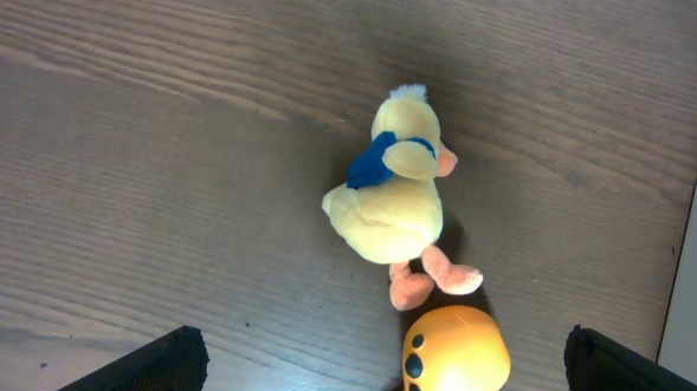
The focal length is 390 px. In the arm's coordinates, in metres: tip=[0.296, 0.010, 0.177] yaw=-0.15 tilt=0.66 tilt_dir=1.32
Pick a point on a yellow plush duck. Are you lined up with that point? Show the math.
Yellow plush duck: at (382, 208)
Spot straight below the gripper: (359, 310)
Offset right in the image ≈ 0.011 m
Offset up in the image ≈ 0.062 m
Image right, in the arm's axes = (cos(yaw), sin(yaw)) = (cos(-0.15), sin(-0.15)) = (0.989, -0.149)
Image up, in the arm's axes = (-sin(yaw), cos(yaw)) = (0.149, 0.989)
Move = offset right * image right + offset up * image up = 0.011 * (0.989, -0.149) + 0.062 * (0.149, 0.989) = (0.020, 0.060) m
Goal = tip + move = (0.296, 0.010) + (0.020, 0.060) = (0.316, 0.070) m
Length of the move = sqrt(0.020^2 + 0.060^2) = 0.063 m
Lined up (within 0.02 m)? 0.063 >= 0.02, so no
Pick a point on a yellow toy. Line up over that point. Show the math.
Yellow toy: at (456, 356)
Spot straight below the gripper: (359, 310)
Offset right in the image ≈ 0.054 m
Offset up in the image ≈ -0.022 m
Image right, in the arm's axes = (cos(yaw), sin(yaw)) = (cos(-0.15), sin(-0.15)) = (0.989, -0.149)
Image up, in the arm's axes = (-sin(yaw), cos(yaw)) = (0.149, 0.989)
Move = offset right * image right + offset up * image up = 0.054 * (0.989, -0.149) + (-0.022) * (0.149, 0.989) = (0.050, -0.030) m
Goal = tip + move = (0.296, 0.010) + (0.050, -0.030) = (0.346, -0.020) m
Length of the move = sqrt(0.050^2 + (-0.030)^2) = 0.058 m
Lined up already (within 0.02 m)? 0.058 >= 0.02, so no
